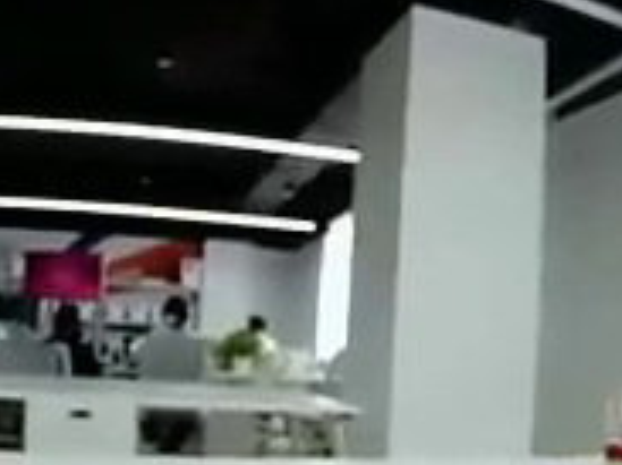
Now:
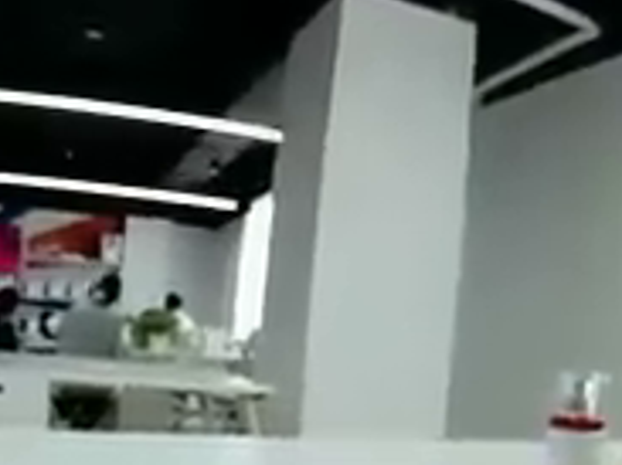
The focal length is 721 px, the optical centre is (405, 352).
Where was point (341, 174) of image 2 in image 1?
[419, 193]
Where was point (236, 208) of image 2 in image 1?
[314, 229]
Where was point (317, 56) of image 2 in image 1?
[389, 76]
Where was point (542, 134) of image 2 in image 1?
[616, 146]
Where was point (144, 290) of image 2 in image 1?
[227, 313]
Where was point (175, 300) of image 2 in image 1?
[257, 322]
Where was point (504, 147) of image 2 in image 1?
[580, 161]
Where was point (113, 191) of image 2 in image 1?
[191, 216]
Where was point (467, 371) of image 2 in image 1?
[552, 388]
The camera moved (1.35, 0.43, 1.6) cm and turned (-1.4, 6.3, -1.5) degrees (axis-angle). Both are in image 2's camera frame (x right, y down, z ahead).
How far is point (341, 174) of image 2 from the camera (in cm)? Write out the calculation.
In image 1: (419, 193)
Lens distortion: small
Corrected for the turn = (419, 193) rotated by (1.4, -6.3, 1.5) degrees = (344, 173)
Parallax in x = 344 - 341 = 3 px, too small to triangulate
Depth by eye ≈ 299.8 cm
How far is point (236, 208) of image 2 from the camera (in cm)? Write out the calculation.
In image 1: (314, 229)
Lens distortion: small
Corrected for the turn = (314, 229) rotated by (1.4, -6.3, 1.5) degrees = (235, 205)
Parallax in y = 205 - 208 = -3 px, too small to triangulate
Depth by eye ≈ 516.6 cm
